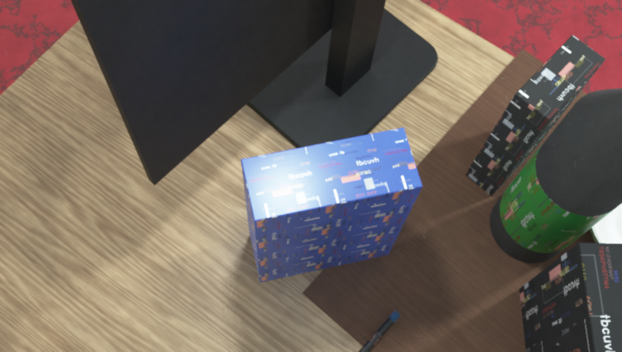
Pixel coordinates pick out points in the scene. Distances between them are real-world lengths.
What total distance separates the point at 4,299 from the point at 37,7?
1169mm

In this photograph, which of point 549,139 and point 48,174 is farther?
point 48,174

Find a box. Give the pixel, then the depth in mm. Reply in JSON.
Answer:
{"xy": [533, 113], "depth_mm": 651}

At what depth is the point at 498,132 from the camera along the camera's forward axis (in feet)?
2.342

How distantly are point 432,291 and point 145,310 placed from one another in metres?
0.308

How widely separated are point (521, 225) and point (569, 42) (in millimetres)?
186

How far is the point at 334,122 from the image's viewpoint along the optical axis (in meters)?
0.837

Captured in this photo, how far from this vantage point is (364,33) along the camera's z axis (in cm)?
75.9

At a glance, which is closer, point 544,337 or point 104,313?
point 544,337

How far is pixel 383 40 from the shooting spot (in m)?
0.885

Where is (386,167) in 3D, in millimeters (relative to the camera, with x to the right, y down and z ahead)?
(64, -7, 603)

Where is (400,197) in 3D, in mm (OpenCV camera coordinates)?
(77, 19, 611)

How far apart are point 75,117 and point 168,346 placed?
0.968 ft

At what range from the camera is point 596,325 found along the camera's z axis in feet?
1.942

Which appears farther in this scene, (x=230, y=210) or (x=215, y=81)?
(x=230, y=210)

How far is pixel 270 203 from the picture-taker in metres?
0.586

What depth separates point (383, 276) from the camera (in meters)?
0.773

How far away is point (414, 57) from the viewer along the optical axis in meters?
0.877
